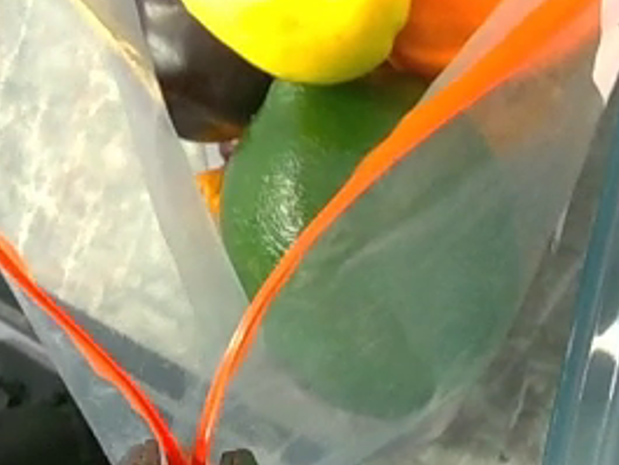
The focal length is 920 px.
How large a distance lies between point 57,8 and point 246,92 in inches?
11.95

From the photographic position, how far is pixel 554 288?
302 millimetres

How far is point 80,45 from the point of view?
0.469m

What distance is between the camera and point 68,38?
477 millimetres

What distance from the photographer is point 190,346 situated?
42.6 cm

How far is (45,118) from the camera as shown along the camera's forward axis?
49.8 centimetres

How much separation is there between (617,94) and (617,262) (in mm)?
48

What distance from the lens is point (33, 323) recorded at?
0.520 m

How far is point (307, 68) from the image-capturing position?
184 mm

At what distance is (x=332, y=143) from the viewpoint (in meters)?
0.198

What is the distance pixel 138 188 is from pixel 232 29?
0.893 feet

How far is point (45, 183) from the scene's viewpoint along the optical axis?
0.503 m

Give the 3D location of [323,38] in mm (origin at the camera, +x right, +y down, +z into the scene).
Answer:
(2, -35, 178)

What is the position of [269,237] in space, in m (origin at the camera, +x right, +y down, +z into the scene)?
(-0.009, 0.001, 0.204)

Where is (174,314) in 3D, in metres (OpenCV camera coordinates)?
(-0.065, 0.039, 0.432)
